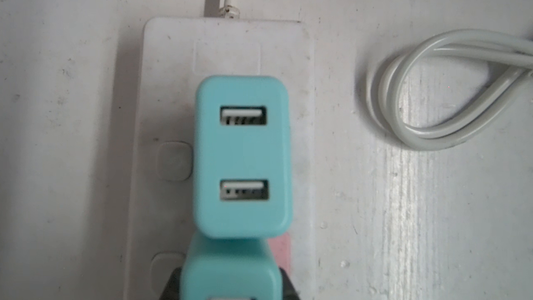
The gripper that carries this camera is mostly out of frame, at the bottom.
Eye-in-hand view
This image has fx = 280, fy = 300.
### How far must the end effector travel sideways and vertically to aim directly at the teal plug at x=231, y=281? [centimeters]
right: 0 centimeters, then up: 2 centimeters

### how about the blue socket block at x=242, y=144, up or down from the gripper axis in the gripper cam?
up

### camera view, up or down, to get the fingers pointed at the power strip at x=192, y=48
up

### Work out how far the power strip at x=192, y=48 is from the camera's viewpoint. [centimeters]
12 centimeters

